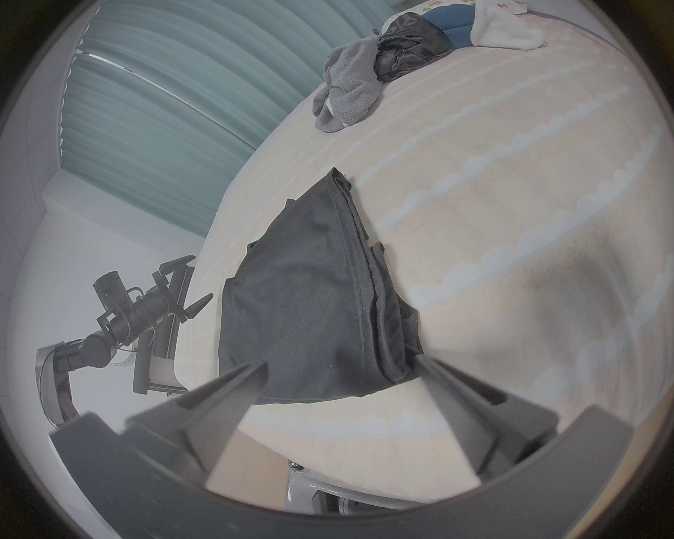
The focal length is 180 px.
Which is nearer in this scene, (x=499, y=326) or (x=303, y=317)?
(x=499, y=326)

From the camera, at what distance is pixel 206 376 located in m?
0.318

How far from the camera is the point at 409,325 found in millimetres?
109

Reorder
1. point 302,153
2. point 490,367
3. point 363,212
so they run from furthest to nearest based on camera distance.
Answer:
point 302,153 → point 363,212 → point 490,367

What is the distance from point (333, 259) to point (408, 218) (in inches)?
2.93

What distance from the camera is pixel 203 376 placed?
0.333 metres

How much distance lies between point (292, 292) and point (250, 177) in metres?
0.749

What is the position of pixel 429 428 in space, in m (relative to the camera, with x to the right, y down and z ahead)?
(0.055, 0.093, 0.079)

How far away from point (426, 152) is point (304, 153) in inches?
11.63

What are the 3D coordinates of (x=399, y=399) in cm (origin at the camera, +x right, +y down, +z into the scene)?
(4.0, 8.2, 9.8)

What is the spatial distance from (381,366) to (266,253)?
206 millimetres

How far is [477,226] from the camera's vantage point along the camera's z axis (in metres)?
0.102

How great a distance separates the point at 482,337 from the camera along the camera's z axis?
0.082 meters

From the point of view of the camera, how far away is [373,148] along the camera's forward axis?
8.00 inches

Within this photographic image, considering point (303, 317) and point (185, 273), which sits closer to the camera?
point (303, 317)

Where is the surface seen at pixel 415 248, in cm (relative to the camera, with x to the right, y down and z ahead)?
(5.9, -1.6, 12.9)

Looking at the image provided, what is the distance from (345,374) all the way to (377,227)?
12.2cm

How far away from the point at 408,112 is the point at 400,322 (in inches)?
10.27

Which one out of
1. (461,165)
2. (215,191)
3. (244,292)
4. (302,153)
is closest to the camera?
(461,165)

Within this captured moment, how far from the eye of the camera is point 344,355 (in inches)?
4.77

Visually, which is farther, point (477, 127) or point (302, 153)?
point (302, 153)

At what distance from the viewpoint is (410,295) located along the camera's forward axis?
0.120 metres

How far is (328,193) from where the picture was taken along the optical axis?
19.1 centimetres
